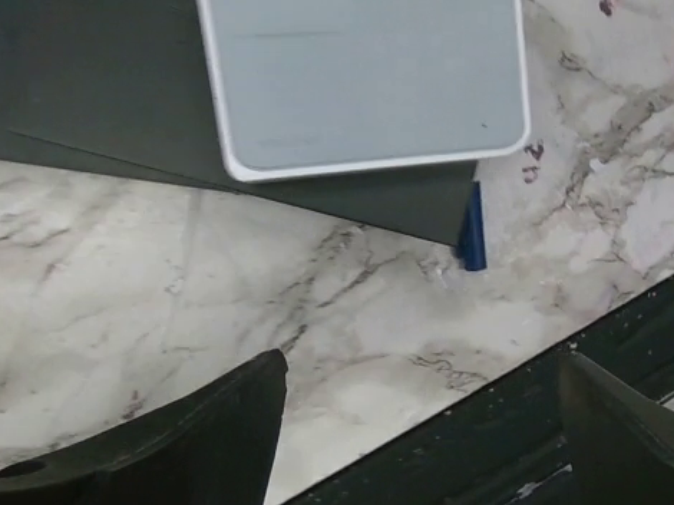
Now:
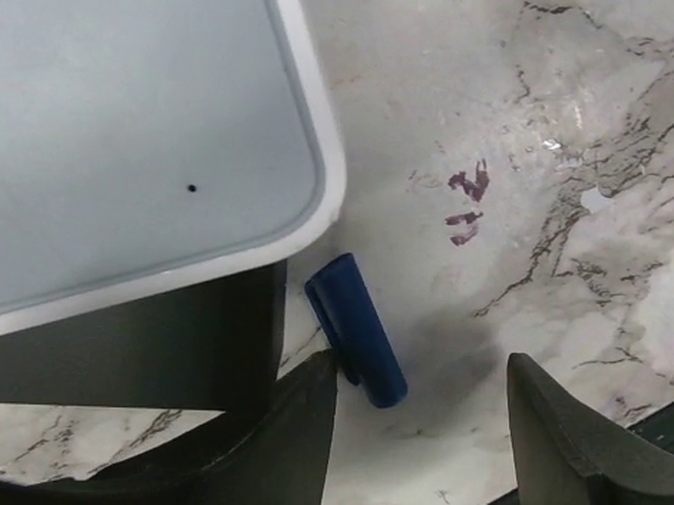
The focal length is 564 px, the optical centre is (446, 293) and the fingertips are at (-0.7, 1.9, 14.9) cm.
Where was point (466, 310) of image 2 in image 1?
[530, 221]
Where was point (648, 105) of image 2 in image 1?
[621, 117]
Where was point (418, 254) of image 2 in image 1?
[507, 186]
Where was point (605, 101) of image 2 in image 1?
[600, 114]
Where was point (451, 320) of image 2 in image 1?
[522, 226]
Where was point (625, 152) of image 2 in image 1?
[611, 140]
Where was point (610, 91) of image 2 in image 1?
[602, 109]
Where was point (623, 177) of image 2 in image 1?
[610, 153]
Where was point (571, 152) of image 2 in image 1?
[584, 138]
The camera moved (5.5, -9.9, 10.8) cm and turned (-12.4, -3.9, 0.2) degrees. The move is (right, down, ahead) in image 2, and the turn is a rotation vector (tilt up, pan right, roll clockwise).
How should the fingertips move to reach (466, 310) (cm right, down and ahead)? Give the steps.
Same point in image 1: (530, 221)
Lens distortion: small
With the camera's turn undone = (530, 221) rotated by (12.4, 3.9, -0.2) degrees = (575, 89)
Parallax in y = 89 - 310 = -221 px
Pixels from centre = 89 - 293 = -204 px
Depth = (focal length * move down - pixels from centre * move ahead) / parallax = (564 * (-9.9) - (-204) * 10.8) / (-221) = (-5583.6 - (-2203.2)) / (-221) = -3380.4 / (-221) = 15.3 cm
Right of the camera = (x - centre x) * depth / focal length = (466 - 446) * 15.3 / 564 = 0.5 cm
Down from the camera = (y - centre y) * depth / focal length = (310 - 293) * 15.3 / 564 = 0.5 cm
Offset = (right, down, depth) - fingertips = (0.5, 0.5, 15.3) - (-0.7, 1.9, 14.9) = (1.2, -1.4, 0.4) cm
Between the fingers? maybe
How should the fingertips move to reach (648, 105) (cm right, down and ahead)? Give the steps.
Same point in image 1: (621, 117)
Lens distortion: small
With the camera's turn undone = (621, 117) rotated by (12.4, 3.9, -0.2) degrees = (684, -37)
Parallax in y = -37 - 105 = -142 px
Pixels from centre = -37 - 293 = -330 px
Depth = (focal length * move down - pixels from centre * move ahead) / parallax = (564 * (-9.9) - (-330) * 10.8) / (-142) = (-5583.6 - (-3564)) / (-142) = -2019.6 / (-142) = 14.2 cm
Right of the camera = (x - centre x) * depth / focal length = (648 - 446) * 14.2 / 564 = 5.1 cm
Down from the camera = (y - centre y) * depth / focal length = (105 - 293) * 14.2 / 564 = -4.7 cm
Offset = (right, down, depth) - fingertips = (5.1, -4.7, 14.2) - (-0.7, 1.9, 14.9) = (5.8, -6.6, -0.7) cm
Between the fingers? no
